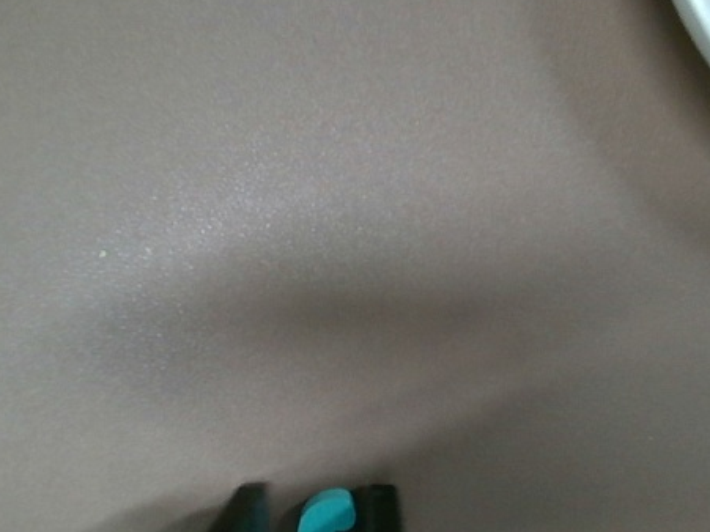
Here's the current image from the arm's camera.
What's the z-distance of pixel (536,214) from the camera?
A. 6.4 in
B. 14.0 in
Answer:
A
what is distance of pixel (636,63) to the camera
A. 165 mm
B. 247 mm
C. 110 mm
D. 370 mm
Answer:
A
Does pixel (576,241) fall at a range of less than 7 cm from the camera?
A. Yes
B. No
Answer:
B
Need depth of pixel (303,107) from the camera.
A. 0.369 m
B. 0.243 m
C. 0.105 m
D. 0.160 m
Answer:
D
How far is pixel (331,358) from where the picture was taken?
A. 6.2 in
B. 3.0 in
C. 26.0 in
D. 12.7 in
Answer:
A
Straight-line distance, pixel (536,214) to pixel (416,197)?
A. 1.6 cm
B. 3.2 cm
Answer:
B
